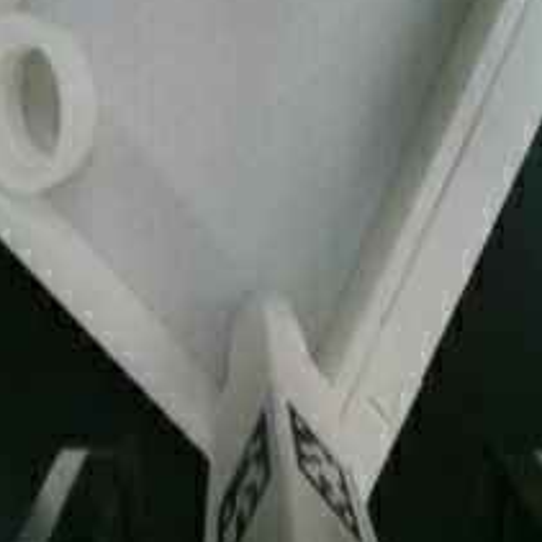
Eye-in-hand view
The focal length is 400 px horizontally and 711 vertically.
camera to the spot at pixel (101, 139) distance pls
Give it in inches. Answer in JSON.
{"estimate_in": 6.5}
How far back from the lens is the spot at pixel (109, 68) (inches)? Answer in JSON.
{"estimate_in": 6.3}
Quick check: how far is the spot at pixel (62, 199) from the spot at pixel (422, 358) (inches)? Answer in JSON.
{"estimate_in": 5.8}
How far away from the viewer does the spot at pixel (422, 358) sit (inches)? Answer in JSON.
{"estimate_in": 6.2}
